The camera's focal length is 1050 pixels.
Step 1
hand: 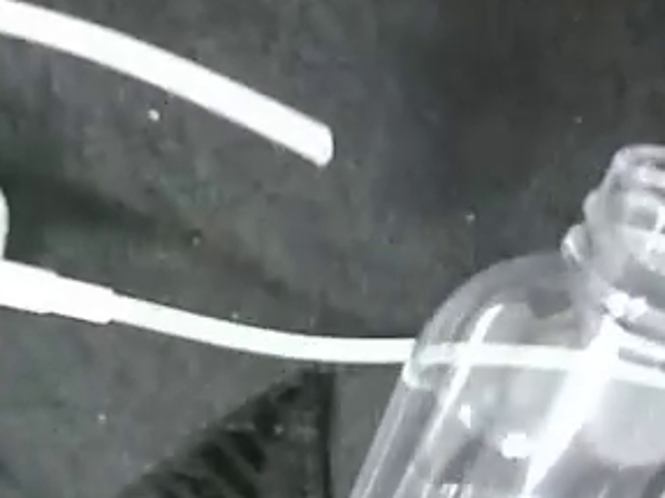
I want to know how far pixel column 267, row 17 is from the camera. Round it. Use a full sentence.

Pixel column 267, row 17 sits 5 inches from the camera.

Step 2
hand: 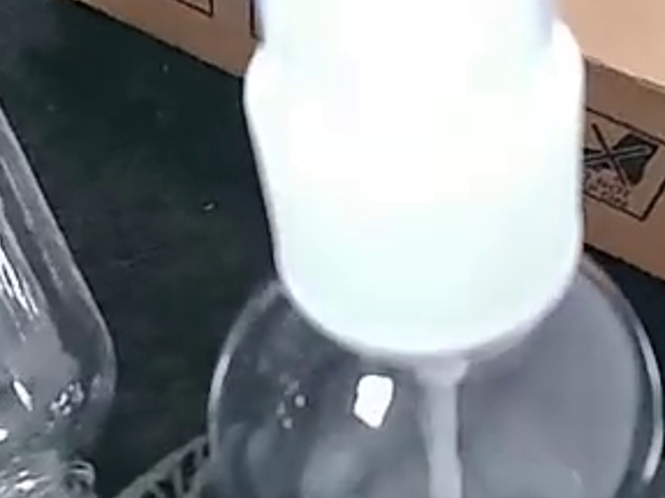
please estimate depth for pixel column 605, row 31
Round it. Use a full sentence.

Pixel column 605, row 31 appears at a camera distance of 9 inches.

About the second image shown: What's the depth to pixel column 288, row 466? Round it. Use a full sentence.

The z-distance from the camera to pixel column 288, row 466 is 4 inches.

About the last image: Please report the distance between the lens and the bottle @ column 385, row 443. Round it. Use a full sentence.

The bottle @ column 385, row 443 lies at roughly 4 inches from the camera.

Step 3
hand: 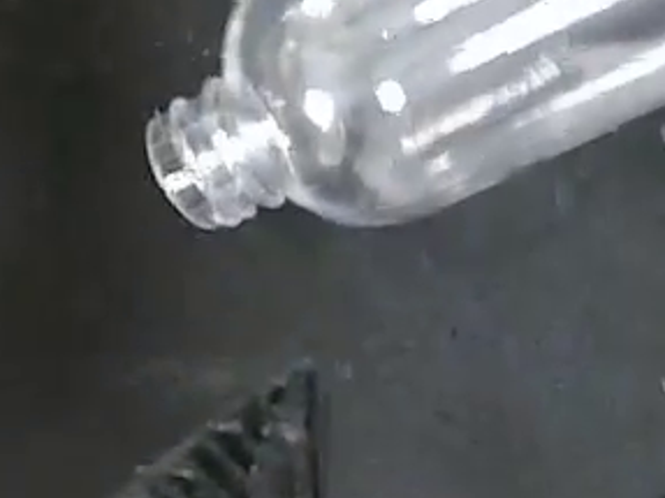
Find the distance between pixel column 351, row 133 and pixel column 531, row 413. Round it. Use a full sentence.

A string stretched from pixel column 351, row 133 to pixel column 531, row 413 would measure 3 inches.

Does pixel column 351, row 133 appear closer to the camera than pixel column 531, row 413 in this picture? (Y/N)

Y

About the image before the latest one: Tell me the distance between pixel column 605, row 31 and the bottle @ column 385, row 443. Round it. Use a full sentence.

A string stretched from pixel column 605, row 31 to the bottle @ column 385, row 443 would measure 6 inches.

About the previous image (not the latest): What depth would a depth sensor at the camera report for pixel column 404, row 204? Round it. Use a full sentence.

Pixel column 404, row 204 lies at roughly 3 inches from the camera.

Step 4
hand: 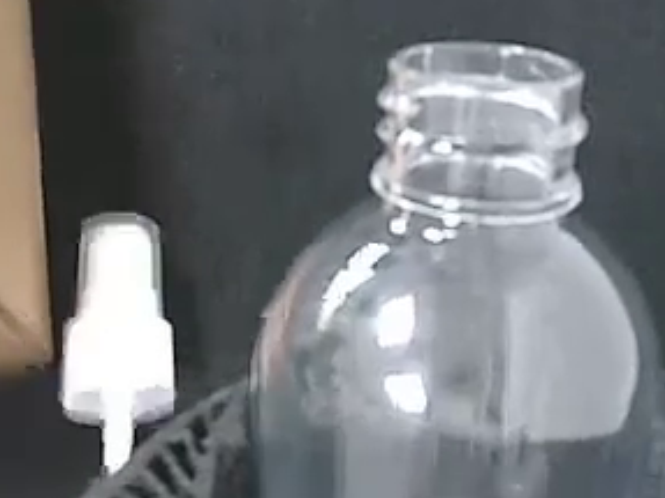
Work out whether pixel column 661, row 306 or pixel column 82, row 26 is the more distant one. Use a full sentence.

Between pixel column 661, row 306 and pixel column 82, row 26, the object deeper in the scene is pixel column 82, row 26.

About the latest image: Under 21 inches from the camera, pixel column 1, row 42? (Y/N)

Y

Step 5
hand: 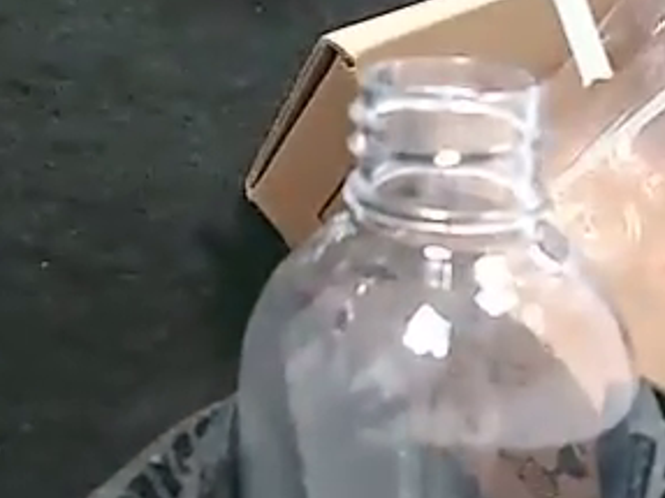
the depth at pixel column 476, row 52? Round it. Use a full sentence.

Along the camera's viewing axis, pixel column 476, row 52 is 10 inches out.

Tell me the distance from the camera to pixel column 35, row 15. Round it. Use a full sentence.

The distance between the camera and pixel column 35, row 15 comes out to 9 inches.

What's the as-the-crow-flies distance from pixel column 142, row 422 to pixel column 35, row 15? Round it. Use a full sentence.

As the crow flies, pixel column 142, row 422 to pixel column 35, row 15 is 4 inches.

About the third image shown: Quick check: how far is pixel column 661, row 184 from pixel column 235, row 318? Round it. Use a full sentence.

The direct distance between pixel column 661, row 184 and pixel column 235, row 318 works out to 3 inches.

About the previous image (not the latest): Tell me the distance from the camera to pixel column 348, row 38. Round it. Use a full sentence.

The depth of pixel column 348, row 38 is 10 inches.

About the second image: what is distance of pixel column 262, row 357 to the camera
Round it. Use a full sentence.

The z-distance from the camera to pixel column 262, row 357 is 4 inches.

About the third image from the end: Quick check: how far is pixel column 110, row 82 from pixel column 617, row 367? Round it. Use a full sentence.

The Euclidean distance from pixel column 110, row 82 to pixel column 617, row 367 measures 4 inches.

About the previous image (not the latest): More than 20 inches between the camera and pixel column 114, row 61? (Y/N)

N

